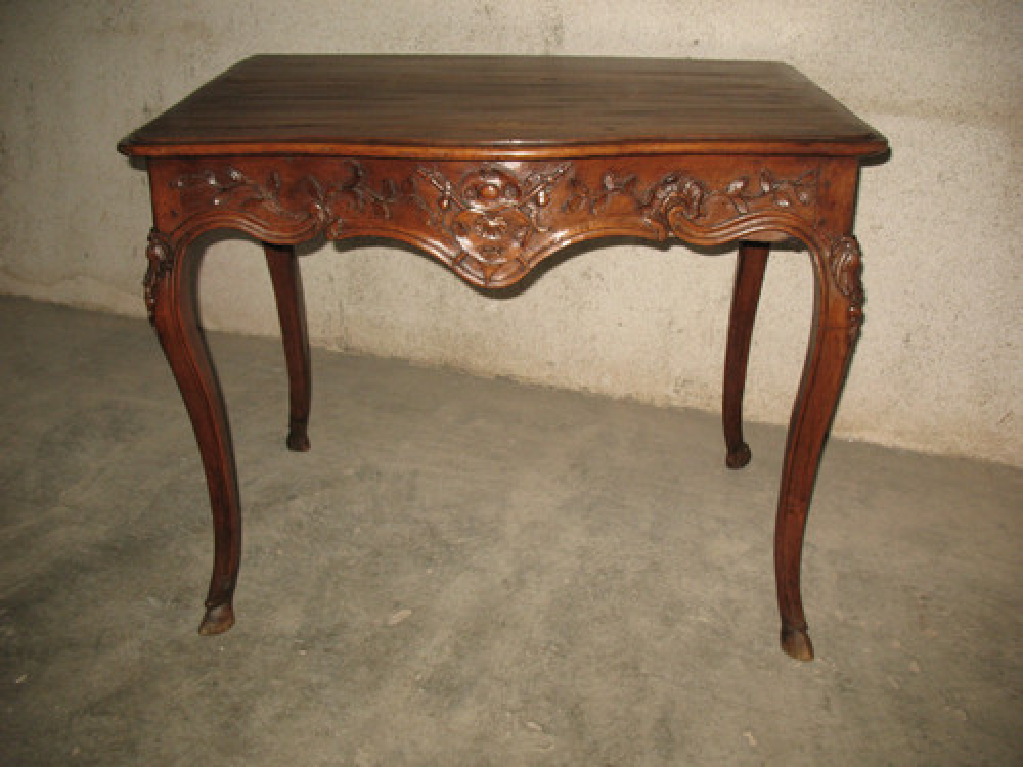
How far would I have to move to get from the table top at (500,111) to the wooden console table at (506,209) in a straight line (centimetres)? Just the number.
15.4
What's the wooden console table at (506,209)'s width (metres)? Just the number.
0.862
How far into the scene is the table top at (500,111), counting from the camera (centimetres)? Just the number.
142.7
